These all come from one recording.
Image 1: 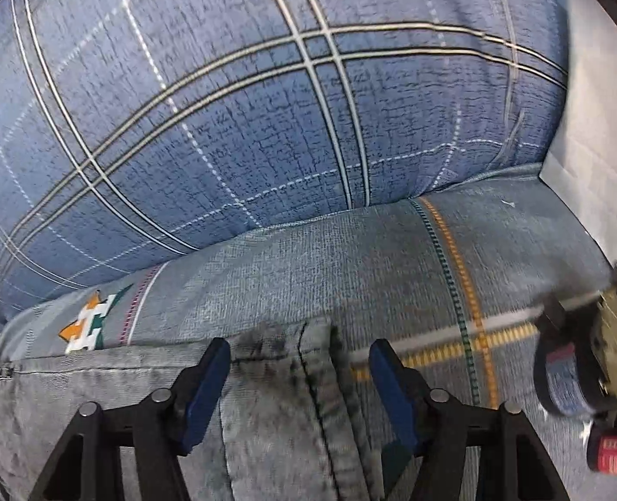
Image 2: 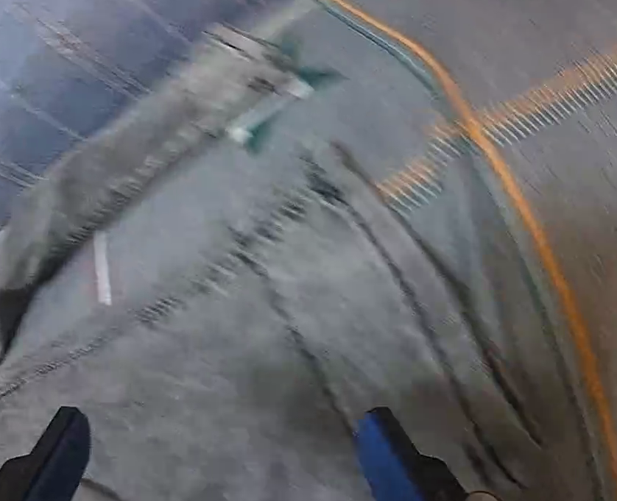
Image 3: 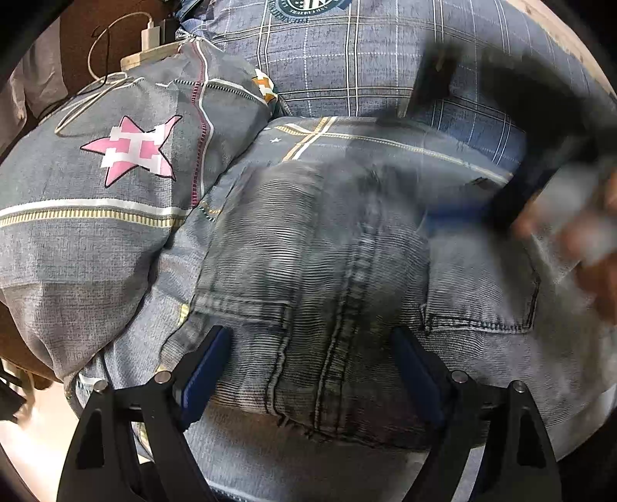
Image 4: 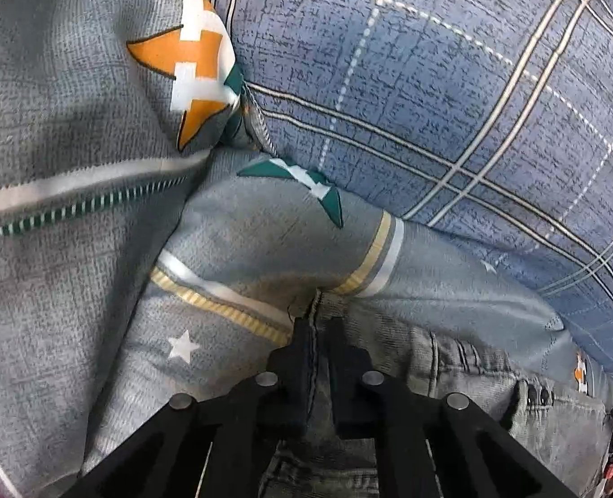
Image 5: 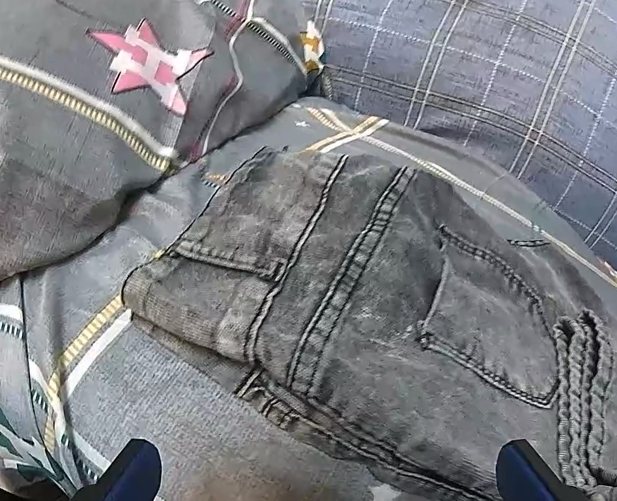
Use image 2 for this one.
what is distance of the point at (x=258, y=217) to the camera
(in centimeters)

20.6 centimetres

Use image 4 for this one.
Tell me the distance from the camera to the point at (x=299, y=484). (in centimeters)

9.3 centimetres

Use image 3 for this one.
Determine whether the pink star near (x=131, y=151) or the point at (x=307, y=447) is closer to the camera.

the point at (x=307, y=447)

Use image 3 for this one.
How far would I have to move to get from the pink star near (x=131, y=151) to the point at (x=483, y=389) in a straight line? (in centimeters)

26.7 centimetres

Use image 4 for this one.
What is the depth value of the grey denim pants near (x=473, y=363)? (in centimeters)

12.6 centimetres

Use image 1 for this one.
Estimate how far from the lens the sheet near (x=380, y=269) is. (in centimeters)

15.3 centimetres

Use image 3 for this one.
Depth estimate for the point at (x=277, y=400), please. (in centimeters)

8.5 centimetres

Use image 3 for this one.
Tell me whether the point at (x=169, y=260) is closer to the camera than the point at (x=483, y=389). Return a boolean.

false

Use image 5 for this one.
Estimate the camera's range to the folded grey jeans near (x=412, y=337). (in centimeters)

18.4 centimetres

